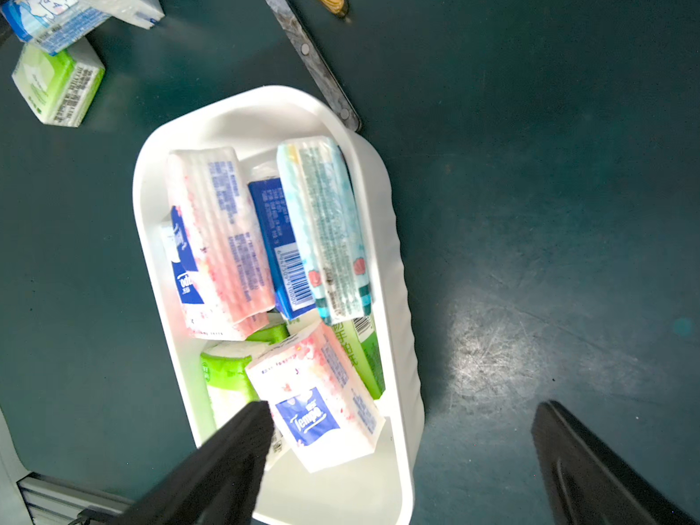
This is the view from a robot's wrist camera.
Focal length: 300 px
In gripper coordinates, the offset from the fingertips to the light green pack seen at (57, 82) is 30.0 cm to the left, 9.6 cm up and 23.0 cm forward.
